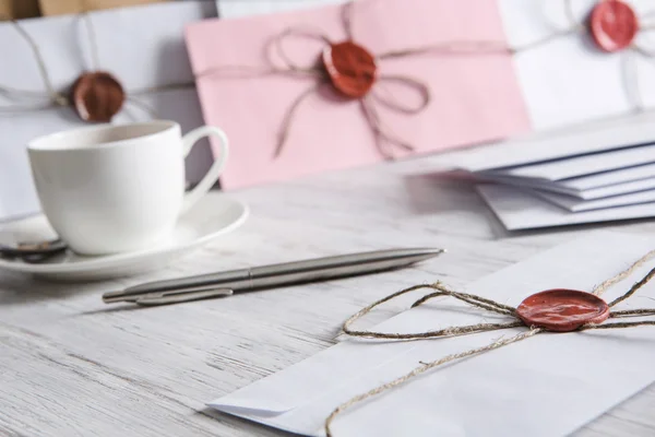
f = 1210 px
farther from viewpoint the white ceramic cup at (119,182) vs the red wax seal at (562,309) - the white ceramic cup
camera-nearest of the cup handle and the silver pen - the silver pen
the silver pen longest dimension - 5.2 inches
